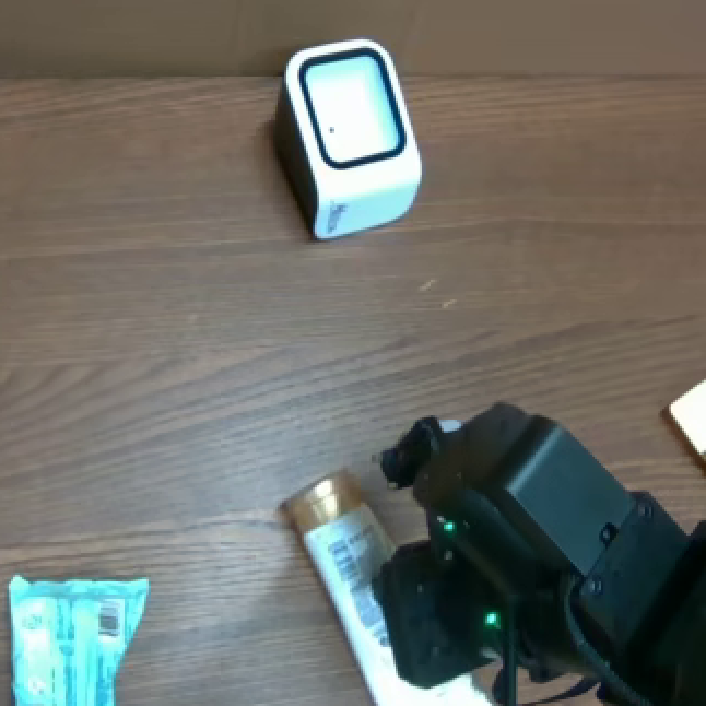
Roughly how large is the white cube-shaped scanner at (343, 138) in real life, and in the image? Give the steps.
Real size ≈ 13.9 cm
Endpoints: (317, 46), (369, 226)
Size in pixels = sqrt((369 - 317)^2 + (226 - 46)^2) = 187 px
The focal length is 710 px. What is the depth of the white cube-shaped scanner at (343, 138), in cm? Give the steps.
Depth = focal length * real size / size in pixels = 710 * 13.9 / 187 = 52.8 cm
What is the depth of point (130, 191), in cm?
56.5
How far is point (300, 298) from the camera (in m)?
0.562
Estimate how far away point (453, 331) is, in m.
0.576
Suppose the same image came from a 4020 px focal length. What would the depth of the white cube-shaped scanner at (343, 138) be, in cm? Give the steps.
Depth = focal length * real size / size in pixels = 4020 * 13.9 / 187 = 298.8 cm
